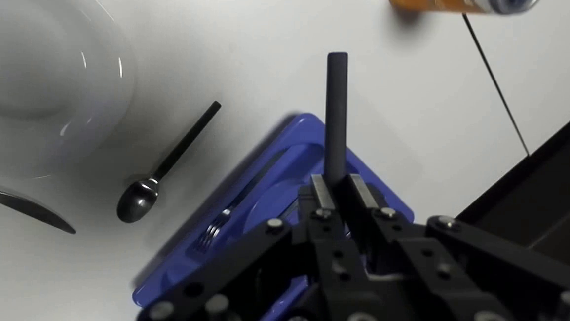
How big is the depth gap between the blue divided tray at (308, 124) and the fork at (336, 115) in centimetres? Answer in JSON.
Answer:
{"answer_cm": 25.2}
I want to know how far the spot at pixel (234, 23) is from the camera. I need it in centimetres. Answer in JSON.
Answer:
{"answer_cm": 38.0}
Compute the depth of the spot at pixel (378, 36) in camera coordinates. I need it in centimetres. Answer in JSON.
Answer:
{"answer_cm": 44.4}
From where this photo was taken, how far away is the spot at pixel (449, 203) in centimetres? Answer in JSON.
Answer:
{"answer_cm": 63.0}
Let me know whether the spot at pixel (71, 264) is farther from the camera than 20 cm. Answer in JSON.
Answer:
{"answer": true}
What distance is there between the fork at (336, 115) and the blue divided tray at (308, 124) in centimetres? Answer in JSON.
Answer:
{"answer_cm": 25.3}
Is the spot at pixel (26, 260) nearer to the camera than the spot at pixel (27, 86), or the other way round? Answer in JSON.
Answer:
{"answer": "spot at pixel (27, 86)"}
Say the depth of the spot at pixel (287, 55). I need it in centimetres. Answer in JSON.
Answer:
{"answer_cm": 41.5}
